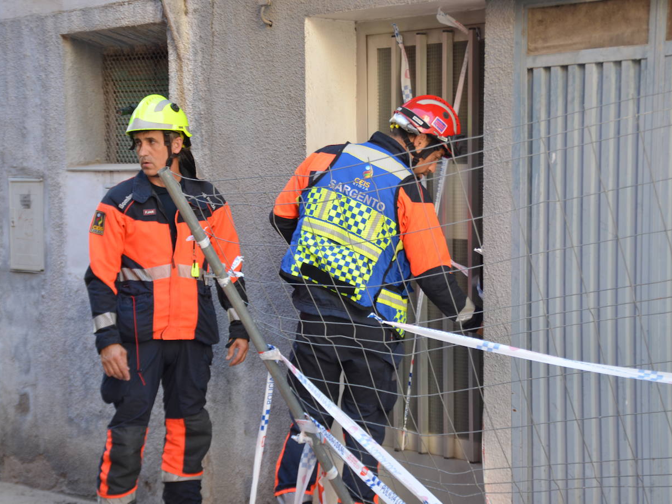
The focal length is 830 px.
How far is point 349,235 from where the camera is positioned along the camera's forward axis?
3.61 metres

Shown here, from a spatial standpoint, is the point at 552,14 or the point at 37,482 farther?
the point at 37,482

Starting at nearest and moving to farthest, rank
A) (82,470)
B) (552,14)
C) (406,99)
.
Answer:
(552,14)
(406,99)
(82,470)

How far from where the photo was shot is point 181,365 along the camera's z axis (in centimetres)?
409

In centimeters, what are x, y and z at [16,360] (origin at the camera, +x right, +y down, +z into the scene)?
(-219, 75, 563)

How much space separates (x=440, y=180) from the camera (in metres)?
4.38

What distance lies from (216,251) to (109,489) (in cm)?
124

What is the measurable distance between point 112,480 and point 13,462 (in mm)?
2156

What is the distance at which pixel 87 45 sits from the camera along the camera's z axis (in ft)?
17.8

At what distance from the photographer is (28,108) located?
17.9 feet

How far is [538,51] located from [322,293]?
4.82 ft

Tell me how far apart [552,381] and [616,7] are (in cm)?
167

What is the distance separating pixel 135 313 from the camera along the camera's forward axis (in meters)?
3.92

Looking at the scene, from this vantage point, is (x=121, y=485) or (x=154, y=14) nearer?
(x=121, y=485)

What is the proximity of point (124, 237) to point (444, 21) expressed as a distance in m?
1.88

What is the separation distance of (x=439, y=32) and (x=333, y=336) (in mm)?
1883

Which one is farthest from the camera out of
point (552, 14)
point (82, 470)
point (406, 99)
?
point (82, 470)

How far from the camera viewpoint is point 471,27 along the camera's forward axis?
427 cm

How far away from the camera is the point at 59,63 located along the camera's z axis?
529cm

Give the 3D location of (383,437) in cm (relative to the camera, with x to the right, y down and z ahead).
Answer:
(22, 86, 385)

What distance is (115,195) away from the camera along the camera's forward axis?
397cm

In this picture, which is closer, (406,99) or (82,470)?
(406,99)

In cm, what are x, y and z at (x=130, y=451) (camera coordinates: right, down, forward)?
(-98, 95, 391)
